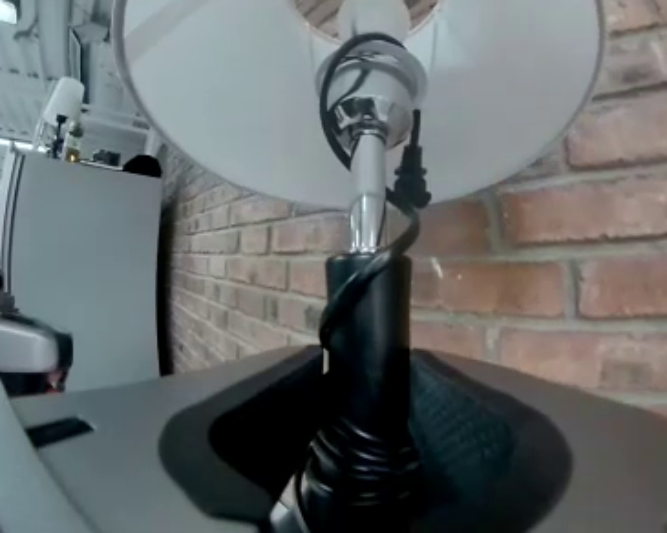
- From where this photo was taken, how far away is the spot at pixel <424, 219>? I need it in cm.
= 26.4
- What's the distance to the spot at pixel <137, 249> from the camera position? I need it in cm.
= 86.0
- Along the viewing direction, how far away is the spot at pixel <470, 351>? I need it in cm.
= 23.6
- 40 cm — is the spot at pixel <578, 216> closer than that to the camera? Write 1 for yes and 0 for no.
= 1
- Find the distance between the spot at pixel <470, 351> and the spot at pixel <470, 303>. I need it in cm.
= 4.5
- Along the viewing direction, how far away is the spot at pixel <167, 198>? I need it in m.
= 1.126
